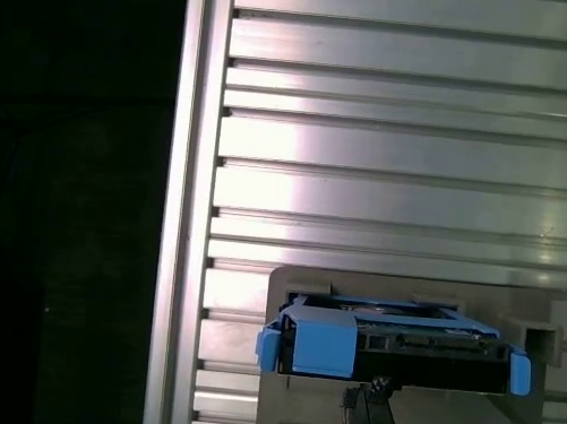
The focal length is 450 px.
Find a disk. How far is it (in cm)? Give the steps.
Location: (395, 346)
Opposite edges: (261, 330), (528, 355)
Apparent span = sqrt((528 - 261)**2 + (355 - 330)**2) = 268 px
Real span ~ 11.3 cm
Depth = focal length * real span / apparent span = 450 * 11.3 / 268 = 19.0 cm
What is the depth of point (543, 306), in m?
0.34
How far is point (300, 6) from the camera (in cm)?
35.2
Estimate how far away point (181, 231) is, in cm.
34.7
